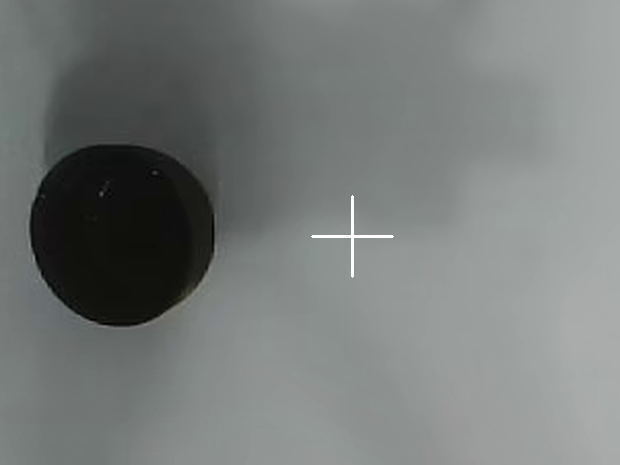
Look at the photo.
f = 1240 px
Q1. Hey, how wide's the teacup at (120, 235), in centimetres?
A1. 4.5 centimeters.

